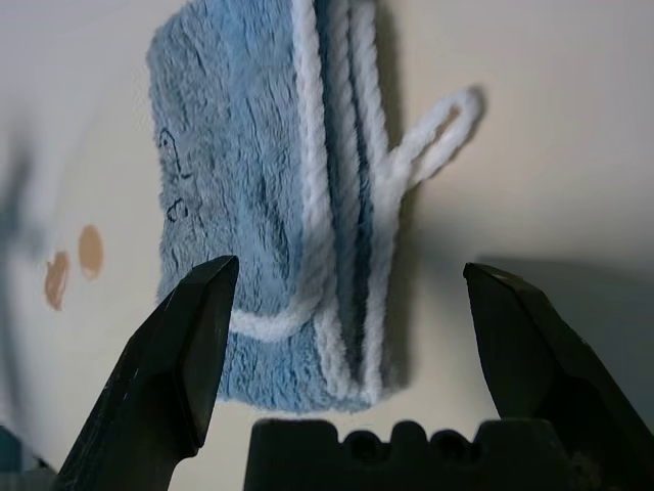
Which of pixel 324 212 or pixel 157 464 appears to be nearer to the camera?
pixel 157 464

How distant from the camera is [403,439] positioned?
0.060 m

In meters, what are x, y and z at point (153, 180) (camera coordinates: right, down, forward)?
(-0.108, -0.042, 0.258)

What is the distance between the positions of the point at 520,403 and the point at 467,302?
4.3cm

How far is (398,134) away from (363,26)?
0.038 m

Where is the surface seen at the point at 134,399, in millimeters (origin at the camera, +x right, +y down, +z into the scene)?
(-31, 26, 67)

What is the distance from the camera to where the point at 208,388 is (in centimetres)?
9.0

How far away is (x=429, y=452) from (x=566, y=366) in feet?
0.126

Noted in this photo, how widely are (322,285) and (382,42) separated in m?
0.091

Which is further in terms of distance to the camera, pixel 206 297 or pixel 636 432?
pixel 206 297

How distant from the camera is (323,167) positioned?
13.6 centimetres

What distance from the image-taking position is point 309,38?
0.131 metres

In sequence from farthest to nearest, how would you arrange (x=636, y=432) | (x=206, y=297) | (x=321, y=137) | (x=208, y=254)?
(x=208, y=254)
(x=321, y=137)
(x=206, y=297)
(x=636, y=432)

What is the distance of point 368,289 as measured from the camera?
0.144 meters

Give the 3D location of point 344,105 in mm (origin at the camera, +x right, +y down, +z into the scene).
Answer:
(8, -48, 137)

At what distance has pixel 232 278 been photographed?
0.112 m

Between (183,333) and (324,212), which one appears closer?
(183,333)

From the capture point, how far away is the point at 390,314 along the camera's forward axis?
0.484ft

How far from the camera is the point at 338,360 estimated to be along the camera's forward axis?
14.6 centimetres

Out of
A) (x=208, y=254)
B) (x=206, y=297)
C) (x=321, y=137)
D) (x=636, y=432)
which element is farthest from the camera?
(x=208, y=254)

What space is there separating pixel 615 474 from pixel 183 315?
3.37 inches

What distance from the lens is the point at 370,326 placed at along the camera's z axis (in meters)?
0.144
